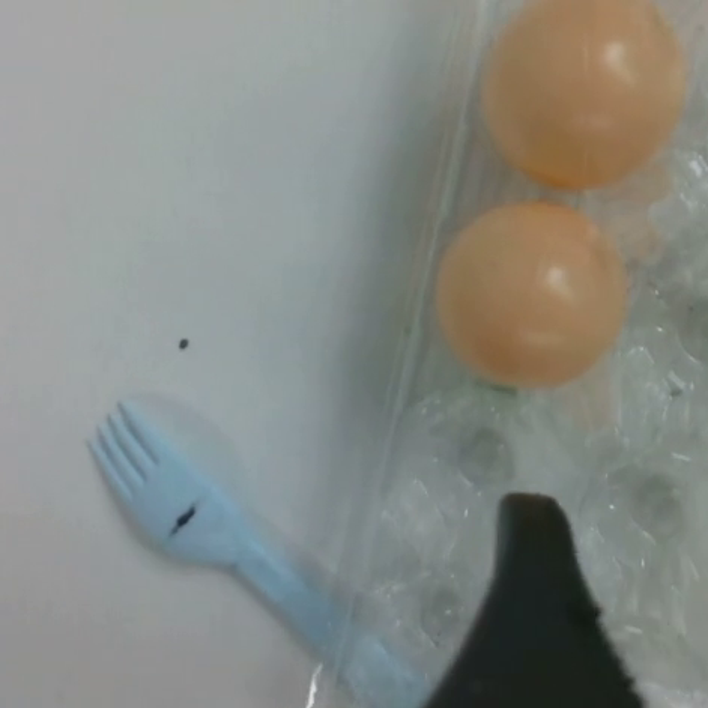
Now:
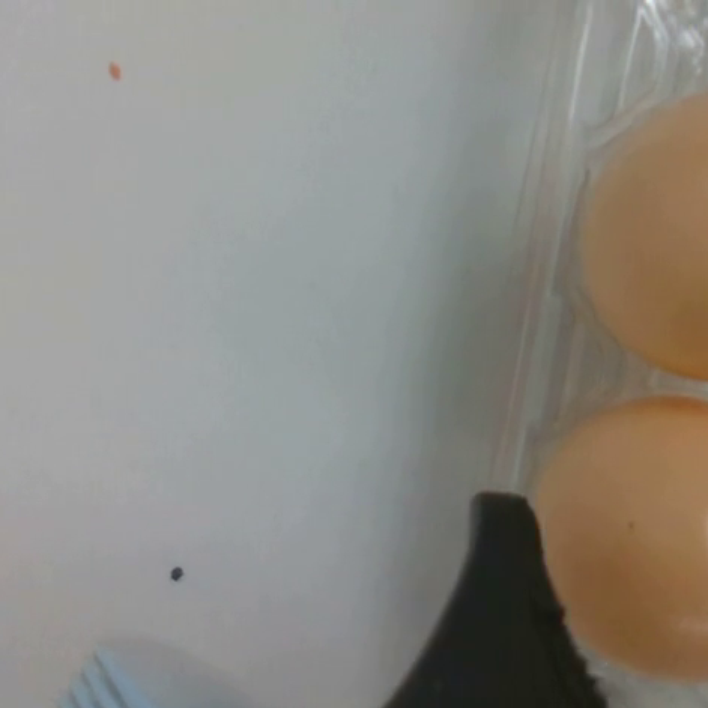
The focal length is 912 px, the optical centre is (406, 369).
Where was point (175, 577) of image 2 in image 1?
[181, 346]
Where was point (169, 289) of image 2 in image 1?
[189, 121]
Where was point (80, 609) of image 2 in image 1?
[107, 368]
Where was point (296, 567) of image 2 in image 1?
[276, 342]
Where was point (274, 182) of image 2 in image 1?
[276, 41]
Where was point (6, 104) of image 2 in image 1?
out of view
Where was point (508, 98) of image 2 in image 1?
out of view
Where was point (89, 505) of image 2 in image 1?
[118, 288]
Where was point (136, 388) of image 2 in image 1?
[159, 198]
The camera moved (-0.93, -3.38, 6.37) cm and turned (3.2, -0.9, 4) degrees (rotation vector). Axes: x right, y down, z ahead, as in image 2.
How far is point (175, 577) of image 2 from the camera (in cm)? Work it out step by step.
In image 1: (181, 346)
Lens distortion: small
Without the rotation = (181, 346) rotated by (-3.2, 0.9, -4) degrees = (197, 412)
Disparity in y = 412 - 577 = -165 px
Pixels from centre = 412 - 369 = 43 px
Depth = (focal length × move down - pixels from centre × move ahead) / disparity = (912 × (-3.38) - 43 × 6.37) / (-165) = (-3082.56 - 273.91) / (-165) = -3356.47 / (-165) = 20.3 cm
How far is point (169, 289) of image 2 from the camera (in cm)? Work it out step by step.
In image 1: (189, 121)
Lens distortion: small
Without the rotation = (189, 121) rotated by (-3.2, 0.9, -4) degrees = (192, 191)
Disparity in y = 191 - 289 = -98 px
Pixels from centre = 191 - 369 = -178 px
Depth = (focal length × move down - pixels from centre × move ahead) / disparity = (912 × (-3.38) - (-178) × 6.37) / (-98) = (-3082.56 - (-1133.86)) / (-98) = -1948.7 / (-98) = 19.9 cm
